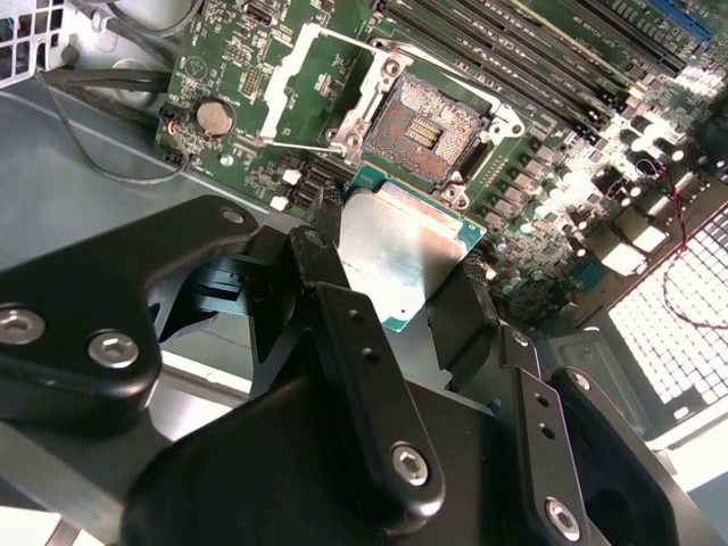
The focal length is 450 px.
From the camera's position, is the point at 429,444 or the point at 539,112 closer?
the point at 429,444

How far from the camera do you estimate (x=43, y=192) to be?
0.21 m

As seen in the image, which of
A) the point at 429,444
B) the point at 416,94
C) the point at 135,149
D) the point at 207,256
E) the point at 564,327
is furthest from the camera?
the point at 564,327

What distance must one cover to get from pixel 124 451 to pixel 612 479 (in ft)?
0.31

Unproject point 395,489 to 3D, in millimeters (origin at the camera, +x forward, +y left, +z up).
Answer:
(59, -4, -29)

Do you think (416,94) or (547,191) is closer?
(416,94)

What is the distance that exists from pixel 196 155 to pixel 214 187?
22 millimetres

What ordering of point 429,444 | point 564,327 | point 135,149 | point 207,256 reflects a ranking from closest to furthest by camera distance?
point 429,444 → point 207,256 → point 135,149 → point 564,327

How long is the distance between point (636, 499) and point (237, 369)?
143 mm

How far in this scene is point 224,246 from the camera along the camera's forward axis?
0.321 feet

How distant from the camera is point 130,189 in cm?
24.7

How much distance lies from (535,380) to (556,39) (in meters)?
0.21

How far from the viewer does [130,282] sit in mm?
75

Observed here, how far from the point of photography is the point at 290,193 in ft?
0.93

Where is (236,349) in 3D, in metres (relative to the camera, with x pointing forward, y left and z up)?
(0.193, 0.054, -0.034)

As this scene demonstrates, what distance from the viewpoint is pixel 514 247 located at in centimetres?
31.3

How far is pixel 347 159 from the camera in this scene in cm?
27.8

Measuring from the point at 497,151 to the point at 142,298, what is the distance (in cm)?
24.6

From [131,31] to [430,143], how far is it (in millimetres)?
184

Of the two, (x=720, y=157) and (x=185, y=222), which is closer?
(x=185, y=222)

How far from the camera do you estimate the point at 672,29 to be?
0.23 meters

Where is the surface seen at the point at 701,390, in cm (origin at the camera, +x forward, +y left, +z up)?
(22.2, -16.9, -6.0)

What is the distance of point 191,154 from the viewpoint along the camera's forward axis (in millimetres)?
281
